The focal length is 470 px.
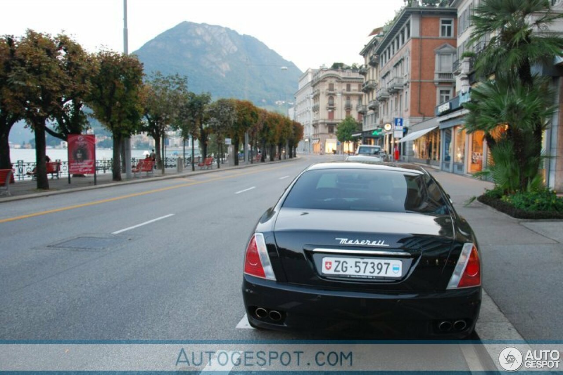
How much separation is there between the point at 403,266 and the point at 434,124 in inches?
1381

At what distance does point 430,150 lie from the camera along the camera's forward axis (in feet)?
132

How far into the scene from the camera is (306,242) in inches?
138

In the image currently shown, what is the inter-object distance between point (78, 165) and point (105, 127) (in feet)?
13.0

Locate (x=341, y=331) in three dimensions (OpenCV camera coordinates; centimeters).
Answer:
(44, 106, 348)

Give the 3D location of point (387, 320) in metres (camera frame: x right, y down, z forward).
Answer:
(0.74, 0.93, 3.31)

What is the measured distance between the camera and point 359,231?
11.5ft

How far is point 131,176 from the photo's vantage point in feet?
89.2

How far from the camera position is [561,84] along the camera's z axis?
14781 mm

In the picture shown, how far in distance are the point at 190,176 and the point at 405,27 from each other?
105ft

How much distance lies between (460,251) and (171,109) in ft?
97.0

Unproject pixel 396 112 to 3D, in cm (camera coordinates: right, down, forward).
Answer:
(1363, -888, 5588)

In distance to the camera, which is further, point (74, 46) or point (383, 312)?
point (74, 46)

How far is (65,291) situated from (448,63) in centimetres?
4894

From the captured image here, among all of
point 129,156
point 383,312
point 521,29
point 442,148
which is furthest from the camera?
point 442,148

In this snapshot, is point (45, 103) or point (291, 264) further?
point (45, 103)

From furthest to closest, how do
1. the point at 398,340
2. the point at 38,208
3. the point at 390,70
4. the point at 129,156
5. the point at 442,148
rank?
the point at 390,70 → the point at 442,148 → the point at 129,156 → the point at 38,208 → the point at 398,340

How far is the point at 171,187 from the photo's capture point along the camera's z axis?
69.1 feet

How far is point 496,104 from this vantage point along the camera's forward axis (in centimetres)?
1135

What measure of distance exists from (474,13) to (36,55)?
1484 centimetres

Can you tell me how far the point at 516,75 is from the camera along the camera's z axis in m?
11.7

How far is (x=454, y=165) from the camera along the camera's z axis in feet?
98.3

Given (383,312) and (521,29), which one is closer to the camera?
(383,312)
